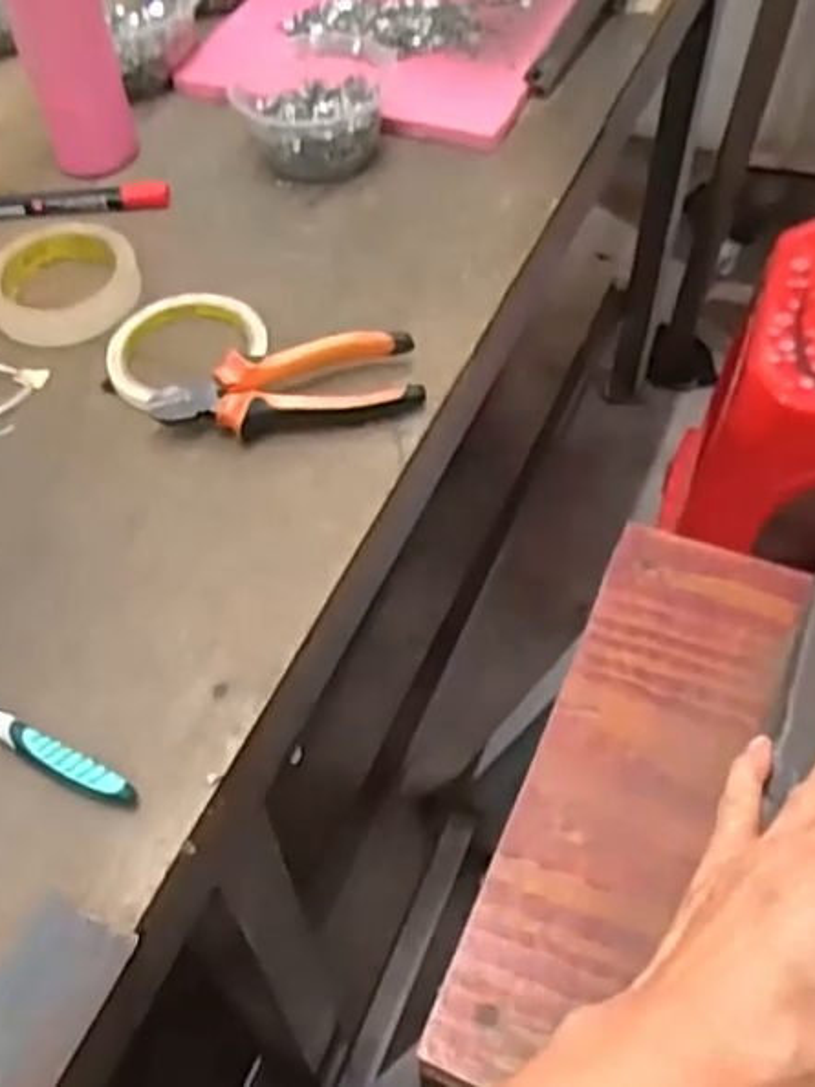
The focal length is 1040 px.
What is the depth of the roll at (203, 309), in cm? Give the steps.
Opposite edges: (108, 382), (256, 311)
True span across the line of sight ≈ 10.0 cm
Apparent span = sqrt((256 - 108)^2 + (382 - 311)^2) = 164 px
Distance = focal length * true span / apparent span = 1040 * 10.0 / 164 = 63.4 cm
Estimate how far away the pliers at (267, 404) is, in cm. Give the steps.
Opposite edges: (157, 392), (412, 350)
True span across the line of sight ≈ 14.7 cm
Apparent span = sqrt((412 - 157)^2 + (392 - 350)^2) = 258 px
Distance = focal length * true span / apparent span = 1040 * 14.7 / 258 = 59.3 cm
